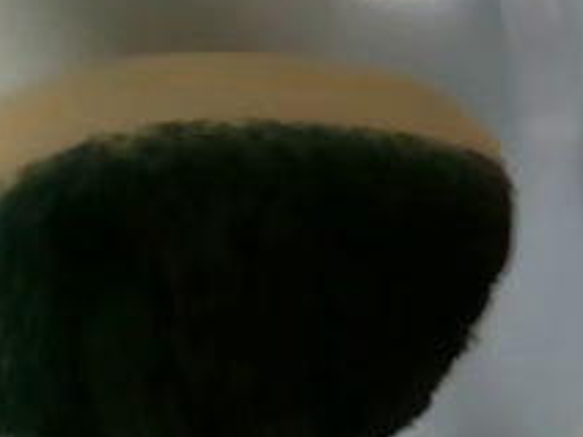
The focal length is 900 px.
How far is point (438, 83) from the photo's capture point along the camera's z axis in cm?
13.9

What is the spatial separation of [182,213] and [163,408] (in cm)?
1.6

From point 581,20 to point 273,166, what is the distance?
0.099m

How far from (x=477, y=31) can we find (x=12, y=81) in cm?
7.3

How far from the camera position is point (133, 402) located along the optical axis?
7.4cm

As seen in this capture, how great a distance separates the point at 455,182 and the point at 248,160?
0.018 m

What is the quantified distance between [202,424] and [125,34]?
0.053m

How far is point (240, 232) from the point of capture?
0.073 meters

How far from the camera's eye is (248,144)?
0.072 m

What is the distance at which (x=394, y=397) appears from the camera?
78mm

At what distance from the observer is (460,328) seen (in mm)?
79

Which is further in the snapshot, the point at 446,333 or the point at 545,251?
the point at 545,251

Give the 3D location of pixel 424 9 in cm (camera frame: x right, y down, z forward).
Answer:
(2.0, -3.1, 13.3)

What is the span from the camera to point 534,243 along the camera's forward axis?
6.48 inches

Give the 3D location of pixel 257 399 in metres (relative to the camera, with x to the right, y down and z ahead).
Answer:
(-0.003, 0.015, 0.075)

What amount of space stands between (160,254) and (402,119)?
0.240 ft

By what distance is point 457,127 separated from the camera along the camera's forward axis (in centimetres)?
14.4

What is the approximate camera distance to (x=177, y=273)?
0.072m

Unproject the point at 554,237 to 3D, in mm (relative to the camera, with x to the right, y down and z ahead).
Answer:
(48, 3, 167)
